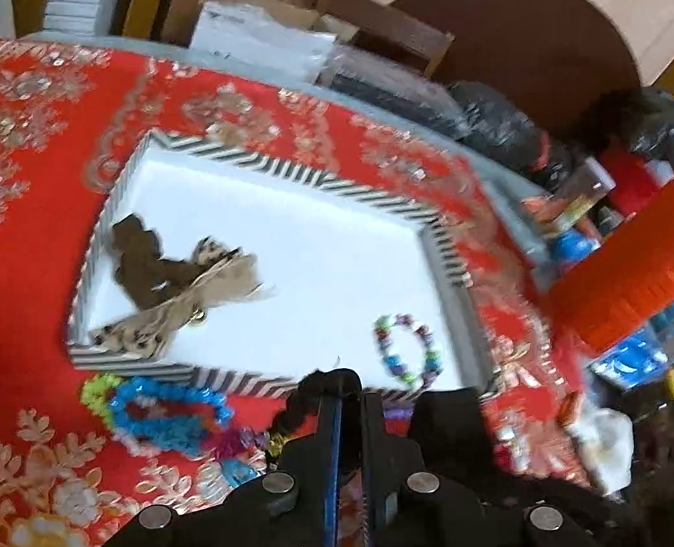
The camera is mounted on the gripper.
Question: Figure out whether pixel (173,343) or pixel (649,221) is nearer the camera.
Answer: Pixel (173,343)

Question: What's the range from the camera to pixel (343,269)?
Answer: 0.369 m

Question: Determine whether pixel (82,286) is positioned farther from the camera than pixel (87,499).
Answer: Yes

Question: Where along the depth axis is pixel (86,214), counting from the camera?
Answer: 0.280 m

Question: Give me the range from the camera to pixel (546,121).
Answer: 1.261 m

